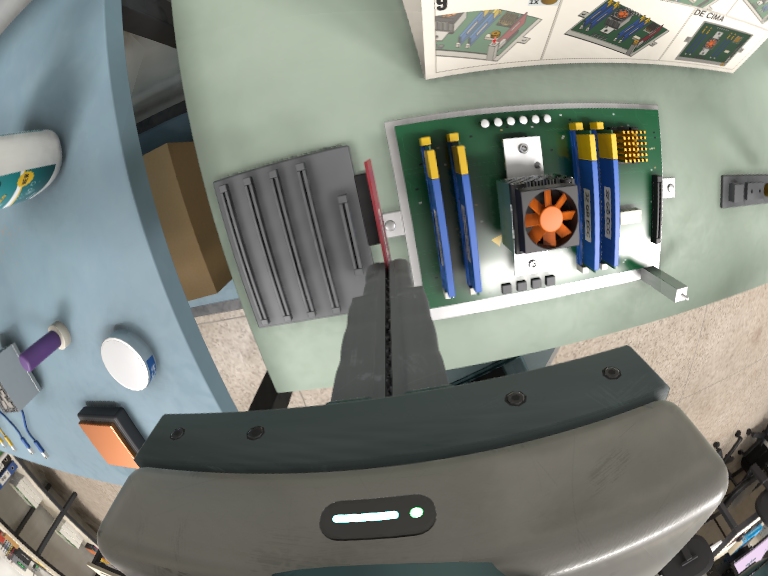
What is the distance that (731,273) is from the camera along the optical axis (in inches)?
13.27

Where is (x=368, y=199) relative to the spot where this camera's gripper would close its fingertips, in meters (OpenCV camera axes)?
(-0.012, -0.042, -0.025)

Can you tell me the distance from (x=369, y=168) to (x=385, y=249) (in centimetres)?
4.5

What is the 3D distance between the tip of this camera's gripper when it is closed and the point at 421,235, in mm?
122

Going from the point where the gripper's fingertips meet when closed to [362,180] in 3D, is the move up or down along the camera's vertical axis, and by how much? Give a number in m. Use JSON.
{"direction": "up", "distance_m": 0.051}

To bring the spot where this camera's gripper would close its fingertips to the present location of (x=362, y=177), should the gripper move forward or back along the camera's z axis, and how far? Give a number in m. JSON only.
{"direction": "back", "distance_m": 0.030}

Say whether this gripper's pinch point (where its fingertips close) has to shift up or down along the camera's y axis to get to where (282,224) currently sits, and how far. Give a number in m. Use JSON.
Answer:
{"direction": "up", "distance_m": 0.053}

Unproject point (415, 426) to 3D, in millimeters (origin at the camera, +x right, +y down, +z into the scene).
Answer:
(6, 28, 68)

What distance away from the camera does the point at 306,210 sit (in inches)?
12.00

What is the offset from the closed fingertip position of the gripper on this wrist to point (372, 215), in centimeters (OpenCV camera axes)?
(-1.0, -3.4, -2.2)

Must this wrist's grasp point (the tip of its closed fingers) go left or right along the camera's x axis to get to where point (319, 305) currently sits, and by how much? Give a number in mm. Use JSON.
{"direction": "left", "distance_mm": 68}

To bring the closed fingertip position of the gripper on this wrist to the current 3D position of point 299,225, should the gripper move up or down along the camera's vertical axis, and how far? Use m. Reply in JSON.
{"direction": "up", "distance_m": 0.053}

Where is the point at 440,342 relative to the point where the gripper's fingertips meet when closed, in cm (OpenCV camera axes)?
(5.7, 6.3, 16.5)

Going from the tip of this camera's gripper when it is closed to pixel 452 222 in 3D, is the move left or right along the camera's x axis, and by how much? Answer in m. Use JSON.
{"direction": "right", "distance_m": 0.058}

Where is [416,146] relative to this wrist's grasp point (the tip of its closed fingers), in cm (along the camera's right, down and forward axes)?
(2.4, -11.7, 7.9)

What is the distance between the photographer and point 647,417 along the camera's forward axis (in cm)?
5.2

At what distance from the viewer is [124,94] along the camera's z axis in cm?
21.4

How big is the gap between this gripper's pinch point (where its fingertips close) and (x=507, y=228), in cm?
13.2
